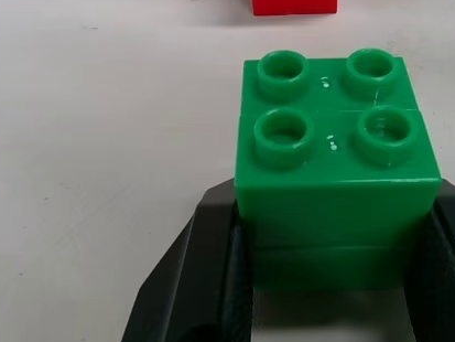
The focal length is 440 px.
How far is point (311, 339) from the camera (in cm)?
8.1
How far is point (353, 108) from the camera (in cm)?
8.1
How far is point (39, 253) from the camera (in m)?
0.10
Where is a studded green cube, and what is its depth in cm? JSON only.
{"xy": [338, 174], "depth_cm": 7.0}
